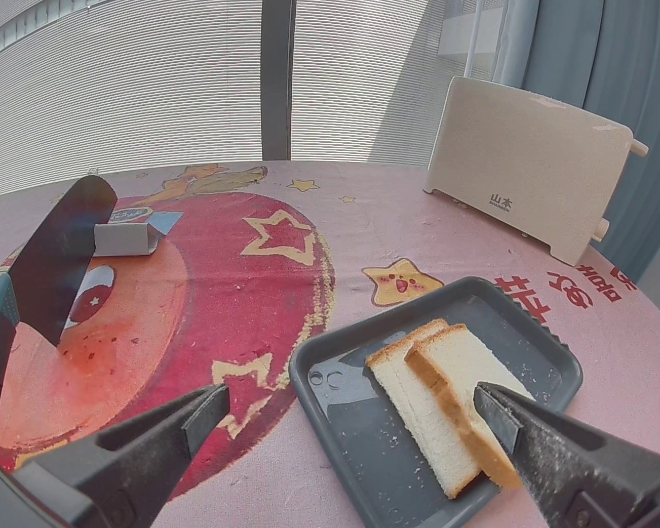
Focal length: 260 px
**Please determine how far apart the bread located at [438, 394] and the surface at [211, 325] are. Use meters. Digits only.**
0.133

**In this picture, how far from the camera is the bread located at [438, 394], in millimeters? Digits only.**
110

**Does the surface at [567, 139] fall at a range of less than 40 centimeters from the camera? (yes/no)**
yes

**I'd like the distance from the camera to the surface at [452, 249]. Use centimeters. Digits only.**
23.9

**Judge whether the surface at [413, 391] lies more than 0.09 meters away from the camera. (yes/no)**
yes

